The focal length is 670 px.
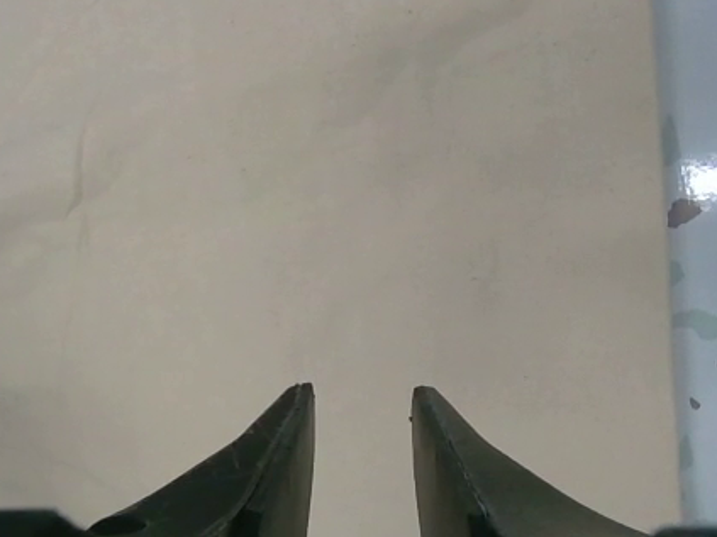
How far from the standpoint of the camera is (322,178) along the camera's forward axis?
0.250 m

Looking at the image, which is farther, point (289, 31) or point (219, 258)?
point (219, 258)

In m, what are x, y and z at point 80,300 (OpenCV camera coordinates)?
(-0.131, 0.015, 0.315)

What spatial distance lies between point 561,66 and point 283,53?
9.3 centimetres

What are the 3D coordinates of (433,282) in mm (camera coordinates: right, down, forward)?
(28, 5, 251)

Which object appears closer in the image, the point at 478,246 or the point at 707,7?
the point at 707,7

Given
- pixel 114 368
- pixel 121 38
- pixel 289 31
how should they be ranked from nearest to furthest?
pixel 289 31
pixel 121 38
pixel 114 368

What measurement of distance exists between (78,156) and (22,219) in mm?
50

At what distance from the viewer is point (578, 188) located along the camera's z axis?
0.725ft

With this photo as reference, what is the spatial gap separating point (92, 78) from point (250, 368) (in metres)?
0.135

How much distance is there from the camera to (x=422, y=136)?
0.758 ft

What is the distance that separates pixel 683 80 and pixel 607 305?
77 mm

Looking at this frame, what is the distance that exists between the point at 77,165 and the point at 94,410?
0.134 metres

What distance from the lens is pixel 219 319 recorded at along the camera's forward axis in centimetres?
29.3

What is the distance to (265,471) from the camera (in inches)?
3.53

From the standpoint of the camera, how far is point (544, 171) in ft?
0.729

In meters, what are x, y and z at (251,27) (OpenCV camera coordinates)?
(-0.037, -0.083, 0.236)

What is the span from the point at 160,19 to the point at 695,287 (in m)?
0.209

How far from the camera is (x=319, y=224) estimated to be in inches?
10.15

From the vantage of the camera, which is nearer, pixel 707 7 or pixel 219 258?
pixel 707 7

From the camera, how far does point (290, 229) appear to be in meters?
0.263

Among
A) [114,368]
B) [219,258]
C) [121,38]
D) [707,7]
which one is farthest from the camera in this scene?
[114,368]

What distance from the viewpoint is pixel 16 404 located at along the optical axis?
364 millimetres
